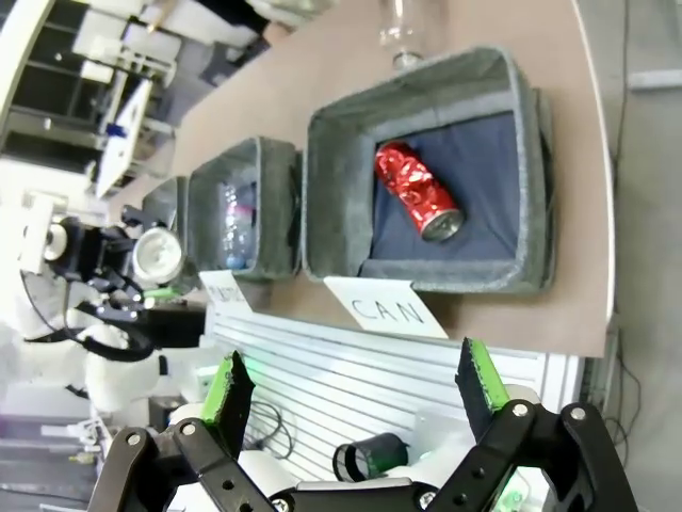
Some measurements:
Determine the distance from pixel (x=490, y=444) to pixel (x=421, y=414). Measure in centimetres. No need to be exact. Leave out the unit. 55
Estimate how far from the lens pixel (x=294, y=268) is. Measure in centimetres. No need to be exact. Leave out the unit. 63
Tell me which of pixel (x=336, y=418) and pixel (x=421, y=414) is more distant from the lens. pixel (x=336, y=418)
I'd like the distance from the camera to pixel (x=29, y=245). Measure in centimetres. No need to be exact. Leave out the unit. 31
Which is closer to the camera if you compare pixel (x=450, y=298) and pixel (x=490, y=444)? pixel (x=490, y=444)
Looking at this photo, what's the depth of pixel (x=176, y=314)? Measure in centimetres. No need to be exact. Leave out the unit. 191
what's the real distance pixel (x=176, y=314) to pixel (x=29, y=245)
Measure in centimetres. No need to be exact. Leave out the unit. 172
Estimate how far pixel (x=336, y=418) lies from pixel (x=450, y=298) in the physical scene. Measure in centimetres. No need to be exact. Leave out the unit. 42
